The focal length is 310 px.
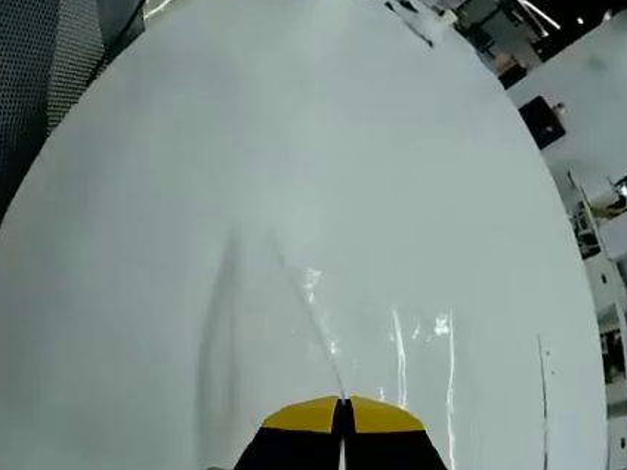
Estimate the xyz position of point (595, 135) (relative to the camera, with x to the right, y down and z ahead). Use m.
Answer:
(2.291, -0.876, 1.692)

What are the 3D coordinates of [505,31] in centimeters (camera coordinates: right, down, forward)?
(354.2, -400.3, 420.9)

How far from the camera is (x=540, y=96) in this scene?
6.432 ft

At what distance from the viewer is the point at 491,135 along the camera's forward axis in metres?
0.61

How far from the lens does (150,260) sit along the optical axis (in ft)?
0.50

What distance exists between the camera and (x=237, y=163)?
0.21 metres

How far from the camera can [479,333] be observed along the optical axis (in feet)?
0.90

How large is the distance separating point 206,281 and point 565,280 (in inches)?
29.33

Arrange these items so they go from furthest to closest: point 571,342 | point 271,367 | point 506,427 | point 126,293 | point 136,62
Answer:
1. point 571,342
2. point 506,427
3. point 136,62
4. point 271,367
5. point 126,293

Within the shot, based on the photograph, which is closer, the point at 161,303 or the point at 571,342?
the point at 161,303

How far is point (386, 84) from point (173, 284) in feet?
1.25

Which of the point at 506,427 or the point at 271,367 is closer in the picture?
the point at 271,367

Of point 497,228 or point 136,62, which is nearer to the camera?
point 136,62

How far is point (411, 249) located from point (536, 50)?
3612 mm

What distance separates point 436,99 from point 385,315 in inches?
17.20

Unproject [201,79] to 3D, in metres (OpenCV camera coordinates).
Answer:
(-0.094, -0.129, 0.225)

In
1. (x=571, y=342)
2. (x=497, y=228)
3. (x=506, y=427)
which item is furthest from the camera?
(x=571, y=342)

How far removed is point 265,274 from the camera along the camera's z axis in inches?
7.33

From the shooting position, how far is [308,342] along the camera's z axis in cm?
18.1

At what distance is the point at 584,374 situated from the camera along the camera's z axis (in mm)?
446

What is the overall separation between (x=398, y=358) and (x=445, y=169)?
0.875ft

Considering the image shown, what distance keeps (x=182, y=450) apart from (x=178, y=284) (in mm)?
88

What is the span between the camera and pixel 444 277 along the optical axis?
277 millimetres
